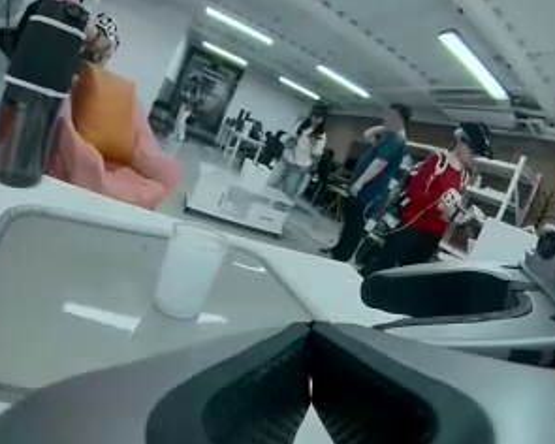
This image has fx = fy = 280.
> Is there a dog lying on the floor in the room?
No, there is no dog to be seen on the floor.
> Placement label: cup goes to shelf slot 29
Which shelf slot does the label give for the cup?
The label gives shelf slot 29 for the cup.
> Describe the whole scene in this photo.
The camera looks past dark gripper fingers at a white table holding a tray, with a pale cup and a dark bottle on it or nearby. Behind the table is a room with strip lights on the ceiling, where a few people stand near shelves and a white cabinet. An orange cushion rests on a pink seat at the left.
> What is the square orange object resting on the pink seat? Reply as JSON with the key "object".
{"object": "cushion"}
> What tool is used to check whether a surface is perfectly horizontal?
A spirit level
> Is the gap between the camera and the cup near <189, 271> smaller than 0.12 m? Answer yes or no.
no
